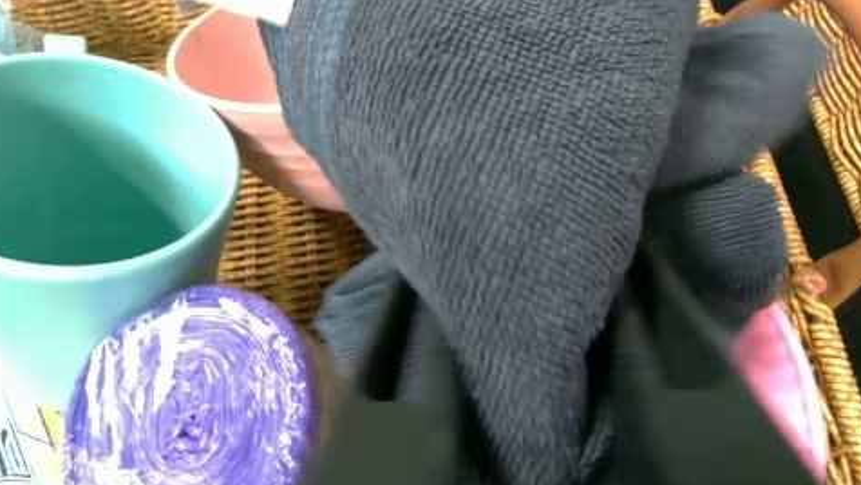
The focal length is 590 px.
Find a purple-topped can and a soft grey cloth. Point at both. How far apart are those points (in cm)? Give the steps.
Purple-topped can: at (192, 418), depth ≈ 13.8 cm
Soft grey cloth: at (476, 53), depth ≈ 8.7 cm
Offset across the image ≈ 9.7 cm
Depth offset = 13.8 − 8.7 = 5.1 cm
Total distance = √(offset across the image² + depth offset²) = √(9.7² + 5.1²) = 11.0 cm
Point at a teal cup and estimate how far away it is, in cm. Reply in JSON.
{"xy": [71, 171], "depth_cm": 19.3}
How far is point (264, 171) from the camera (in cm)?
20.3
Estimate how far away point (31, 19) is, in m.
0.288
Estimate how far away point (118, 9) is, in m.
0.298
